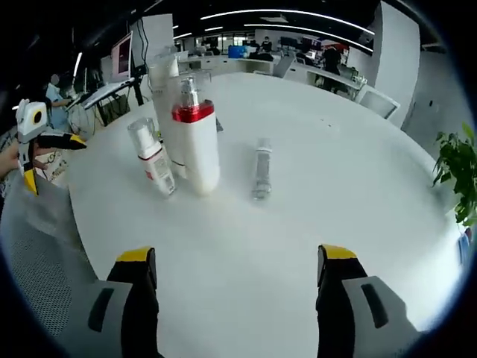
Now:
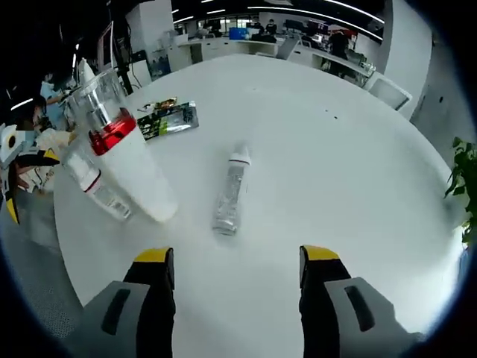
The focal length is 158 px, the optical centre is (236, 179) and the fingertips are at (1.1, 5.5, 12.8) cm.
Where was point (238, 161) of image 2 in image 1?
[264, 150]
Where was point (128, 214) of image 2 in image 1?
[173, 190]
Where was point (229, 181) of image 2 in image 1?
[261, 162]
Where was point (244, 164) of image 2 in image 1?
[269, 153]
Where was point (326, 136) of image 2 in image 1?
[324, 140]
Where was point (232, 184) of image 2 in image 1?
[263, 164]
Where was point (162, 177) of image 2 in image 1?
[218, 155]
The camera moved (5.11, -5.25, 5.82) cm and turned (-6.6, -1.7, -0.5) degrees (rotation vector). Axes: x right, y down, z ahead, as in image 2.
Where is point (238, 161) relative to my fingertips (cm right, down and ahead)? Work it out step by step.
Same point in image 1: (264, 150)
Lens distortion: small
Corrected for the turn = (264, 150) rotated by (6.6, 1.7, 0.5) degrees = (270, 131)
Shift in x = 270 − 238 = 32 px
Pixels from centre = 270 − 236 = 34 px
Depth = (focal length × move right − pixels from centre × move ahead) / shift = (158 × 5.11 − 34 × 5.82) / 32 = (807.38 − 197.88) / 32 = 609.5 / 32 = 19.0 cm
Right of the camera = (x − centre x) × depth / focal length = (238 − 236) × 19.0 / 158 = 0.2 cm
Down from the camera = (y − centre y) × depth / focal length = (161 − 179) × 19.0 / 158 = -2.2 cm
From the fingertips = (right, down, depth) − fingertips = (0.2, -2.2, 19.0) − (1.1, 5.5, 12.8) = (-0.9, -7.7, 6.2) cm
If I closed now, would that point be between the fingertips? no
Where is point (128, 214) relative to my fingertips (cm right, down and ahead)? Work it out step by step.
Same point in image 1: (173, 190)
Lens distortion: too large to triangulate
Depth ≈ 16.4 cm
Right of the camera ≈ -13.8 cm
Down from the camera ≈ 4.5 cm
From the fingertips = (right, down, depth) − fingertips = (-13.8, 4.5, 16.4) − (1.1, 5.5, 12.8) = (-14.9, -1.0, 3.6) cm
If I closed now, would that point be between the fingertips? no
